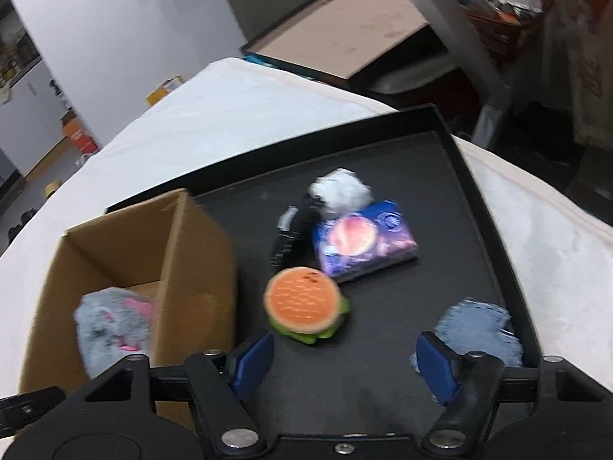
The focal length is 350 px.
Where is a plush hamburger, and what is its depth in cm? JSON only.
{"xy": [305, 306], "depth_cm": 23.1}
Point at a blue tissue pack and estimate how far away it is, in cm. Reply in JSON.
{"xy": [371, 239], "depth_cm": 25.6}
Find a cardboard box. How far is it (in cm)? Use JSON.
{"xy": [197, 271], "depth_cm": 22.2}
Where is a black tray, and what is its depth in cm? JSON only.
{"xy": [355, 382], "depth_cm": 22.2}
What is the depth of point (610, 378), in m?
0.17
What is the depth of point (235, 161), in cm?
33.7
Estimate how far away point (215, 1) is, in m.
1.20
